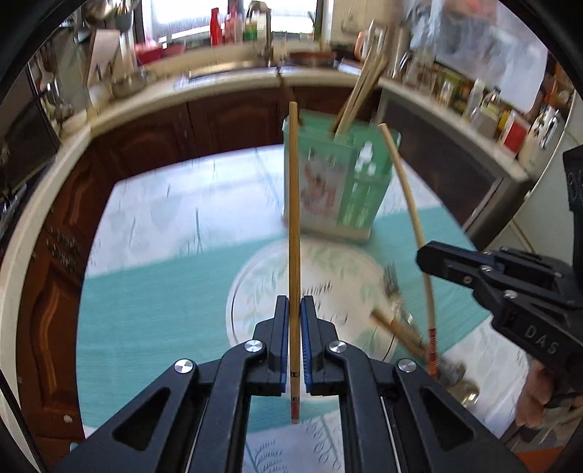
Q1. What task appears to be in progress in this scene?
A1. Handling long, thin sticks

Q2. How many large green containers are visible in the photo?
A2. There is one large green container.

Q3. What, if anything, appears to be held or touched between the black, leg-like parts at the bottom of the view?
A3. A long, thin, upright wooden stick appears to be between them.

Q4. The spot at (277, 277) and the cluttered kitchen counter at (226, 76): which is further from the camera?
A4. The cluttered kitchen counter.

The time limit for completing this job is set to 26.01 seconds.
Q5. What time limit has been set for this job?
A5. 26.01 seconds

